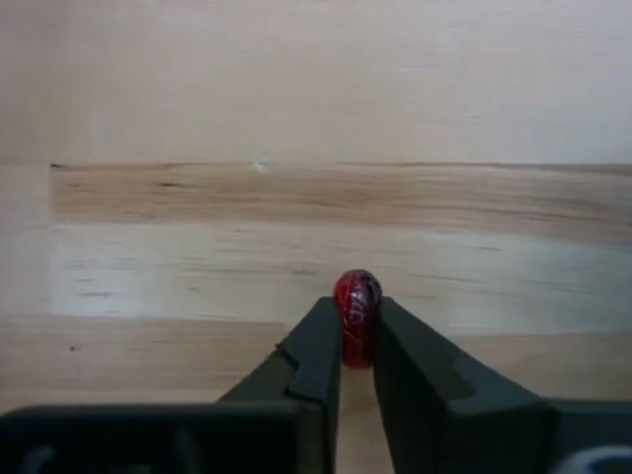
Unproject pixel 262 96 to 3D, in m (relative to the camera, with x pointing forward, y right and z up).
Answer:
(0.118, -0.015, 0.039)

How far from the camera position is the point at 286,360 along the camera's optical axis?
0.07 metres

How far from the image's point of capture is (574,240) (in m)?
0.11

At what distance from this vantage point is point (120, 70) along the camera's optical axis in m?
0.12

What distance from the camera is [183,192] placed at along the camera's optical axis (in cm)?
12.1

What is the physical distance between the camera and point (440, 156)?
115 mm

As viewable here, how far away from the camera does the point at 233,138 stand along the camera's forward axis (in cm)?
11.9

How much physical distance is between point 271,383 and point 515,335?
8.1cm

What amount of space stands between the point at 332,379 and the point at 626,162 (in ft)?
0.32

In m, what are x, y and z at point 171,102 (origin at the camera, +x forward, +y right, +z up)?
(0.120, -0.041, 0.038)

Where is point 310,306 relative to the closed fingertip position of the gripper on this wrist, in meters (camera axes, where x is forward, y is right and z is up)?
(0.010, -0.011, 0.001)

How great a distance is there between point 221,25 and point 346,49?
3.5cm

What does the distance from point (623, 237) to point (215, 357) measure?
0.12m

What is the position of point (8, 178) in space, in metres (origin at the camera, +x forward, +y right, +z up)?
(0.124, -0.091, 0.017)

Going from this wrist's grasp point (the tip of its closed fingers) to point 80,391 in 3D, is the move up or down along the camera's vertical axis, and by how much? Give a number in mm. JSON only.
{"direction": "down", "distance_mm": 26}

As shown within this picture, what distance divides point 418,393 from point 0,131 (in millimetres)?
135

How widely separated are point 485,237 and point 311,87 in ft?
0.20

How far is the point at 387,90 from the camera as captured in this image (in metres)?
0.12

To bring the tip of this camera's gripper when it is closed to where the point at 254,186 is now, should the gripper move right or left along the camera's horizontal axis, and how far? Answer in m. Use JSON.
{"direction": "left", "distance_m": 0.027}

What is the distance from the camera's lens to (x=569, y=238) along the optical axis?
114mm

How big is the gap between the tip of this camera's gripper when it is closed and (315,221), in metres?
0.03

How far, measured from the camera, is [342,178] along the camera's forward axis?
0.385 ft
